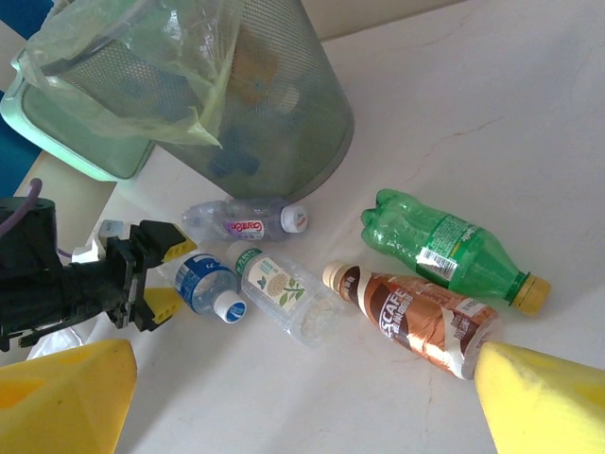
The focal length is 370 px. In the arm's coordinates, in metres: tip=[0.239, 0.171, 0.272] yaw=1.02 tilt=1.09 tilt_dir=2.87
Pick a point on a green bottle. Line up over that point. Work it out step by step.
Green bottle: pixel (450, 251)
Going straight down, the gripper lands at: (461, 425)
Offset right in the picture: about 0.026 m, ignoring height (the point only appears left of the landing spot because of the viewpoint)
Offset up in the picture: about 0.120 m
Picture right, in the arm's axes = (cos(yaw), sin(yaw)) = (cos(1.02), sin(1.02)) = (0.523, 0.852)
Picture up, in the arm's axes = (-sin(yaw), cos(yaw)) = (-0.852, 0.523)
Move = offset right * picture right + offset up * picture up = 0.026 * (0.523, 0.852) + 0.120 * (-0.852, 0.523) = (-0.089, 0.085) m
Target = tip + move = (0.239, 0.171) + (-0.089, 0.085) = (0.150, 0.256) m
Distance to move = sqrt((-0.089)^2 + 0.085^2) = 0.123 m
Lined up already (within 0.02 m)? 0.123 >= 0.02, so no
